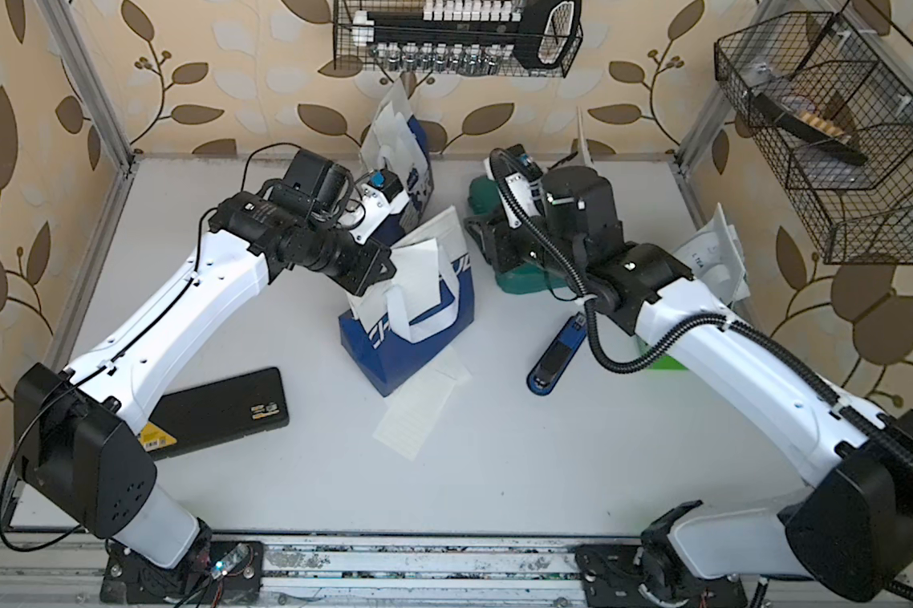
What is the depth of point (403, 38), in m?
0.880
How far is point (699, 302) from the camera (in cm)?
53.1
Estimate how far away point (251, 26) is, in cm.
103.1
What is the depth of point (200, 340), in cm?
49.8
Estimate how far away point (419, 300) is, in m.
0.787
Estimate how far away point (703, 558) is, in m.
0.614
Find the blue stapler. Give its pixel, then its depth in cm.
(564, 346), 92.2 cm
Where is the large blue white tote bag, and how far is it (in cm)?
(395, 136), 100.8 cm
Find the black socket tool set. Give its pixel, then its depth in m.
(533, 27), 0.853 m
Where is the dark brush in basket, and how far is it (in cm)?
(811, 128), 75.9 cm
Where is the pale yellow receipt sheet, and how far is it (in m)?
(408, 412), 0.896 m
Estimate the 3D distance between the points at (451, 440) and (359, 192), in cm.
43.3
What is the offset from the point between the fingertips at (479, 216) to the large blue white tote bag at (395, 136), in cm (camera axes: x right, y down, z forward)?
-10.6, -13.6, 20.3
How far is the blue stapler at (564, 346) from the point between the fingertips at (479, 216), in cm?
28.1
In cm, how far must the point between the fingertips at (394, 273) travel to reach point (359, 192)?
14.2
